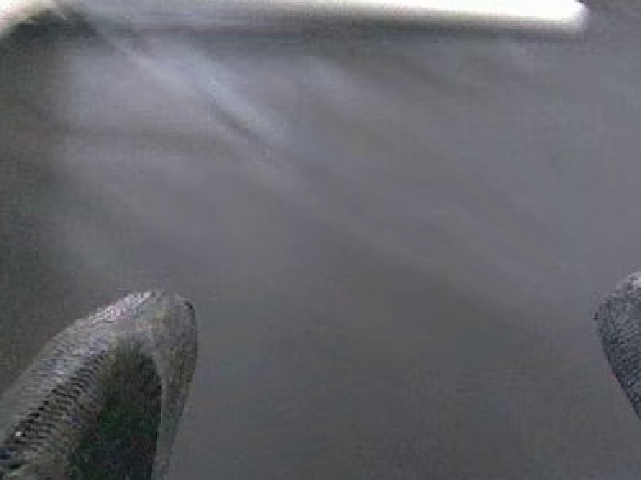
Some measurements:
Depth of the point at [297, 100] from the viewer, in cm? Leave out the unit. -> 35.1
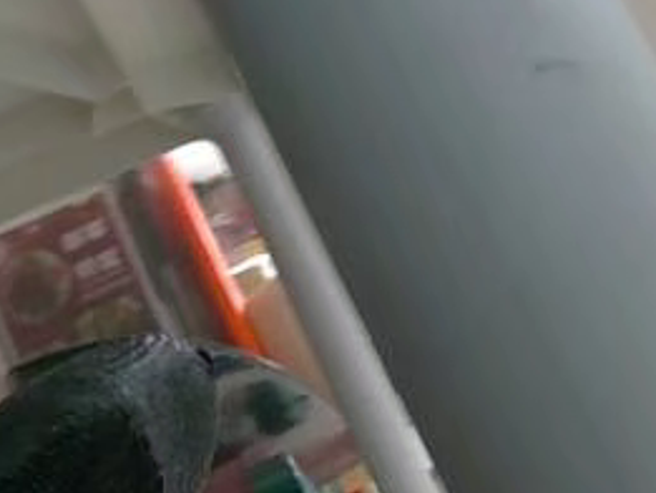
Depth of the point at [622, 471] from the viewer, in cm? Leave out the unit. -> 6.2
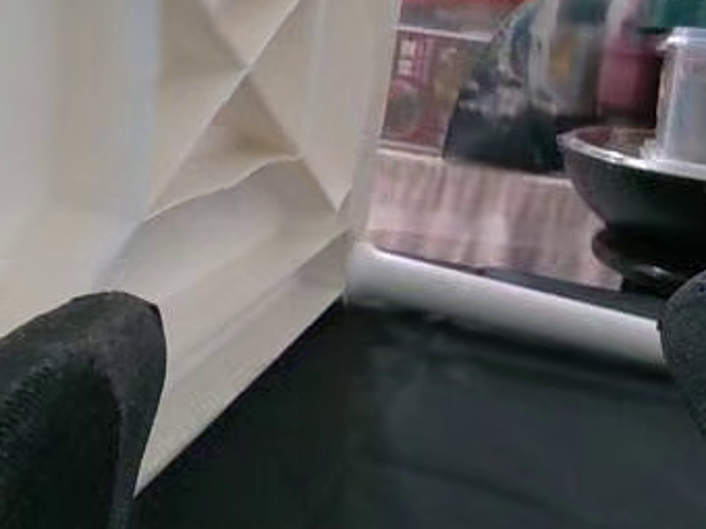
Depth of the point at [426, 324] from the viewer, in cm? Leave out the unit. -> 67.5
